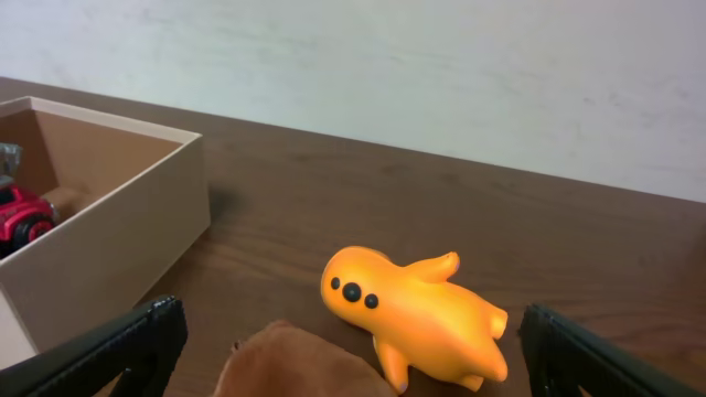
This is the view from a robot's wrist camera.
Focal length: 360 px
Query: To set a cup at the far left of the pair in the image, next to which object should it go, the orange toy at 435,325 or the red toy at 28,213?
Result: The red toy
Query: If the image is covered over from the top downward, is the orange toy at 435,325 hidden before the red toy at 28,213?
Result: No
Query: With a barrier placed midway between the orange toy at 435,325 and the red toy at 28,213, which side of it in the image, right or left, would the arm reach to grab the orange toy at 435,325?
Result: Right
Query: With only the camera's flash as light, would the red toy at 28,213 receive less flash light than the brown soft toy at 288,364?
Result: Yes
